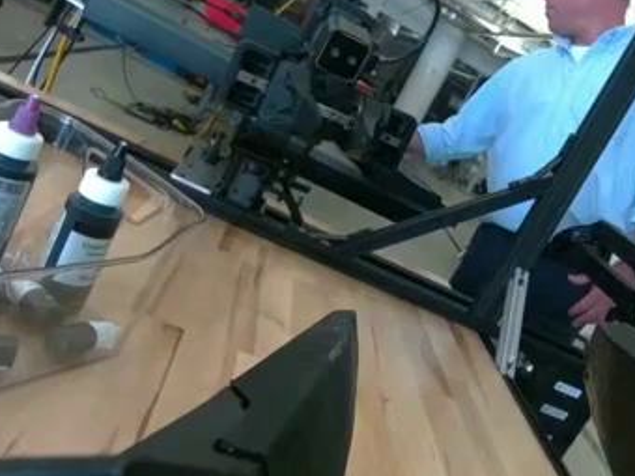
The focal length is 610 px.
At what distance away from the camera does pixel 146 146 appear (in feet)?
2.05

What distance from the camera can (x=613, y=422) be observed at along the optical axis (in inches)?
3.50

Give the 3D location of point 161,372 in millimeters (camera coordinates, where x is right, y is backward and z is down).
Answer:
(-84, -353, 74)

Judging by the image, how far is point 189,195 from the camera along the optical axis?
0.58 metres

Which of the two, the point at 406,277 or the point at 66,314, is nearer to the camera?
the point at 66,314

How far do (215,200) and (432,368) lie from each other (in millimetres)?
255

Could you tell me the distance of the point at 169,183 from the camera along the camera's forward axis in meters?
0.57

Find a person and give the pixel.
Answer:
(540,103)

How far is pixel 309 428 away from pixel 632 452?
0.05 meters

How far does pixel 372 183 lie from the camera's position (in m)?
0.74

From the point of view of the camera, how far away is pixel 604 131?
0.60m

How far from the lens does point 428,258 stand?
2.464 feet

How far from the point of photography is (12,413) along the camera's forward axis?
286mm

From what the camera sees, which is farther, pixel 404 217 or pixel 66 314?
pixel 404 217

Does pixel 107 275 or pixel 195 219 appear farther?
pixel 195 219

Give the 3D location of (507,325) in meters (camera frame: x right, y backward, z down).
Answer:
(0.193, -0.593, 0.090)

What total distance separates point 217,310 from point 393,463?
15.6 cm

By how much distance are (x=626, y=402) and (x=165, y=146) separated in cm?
61.3
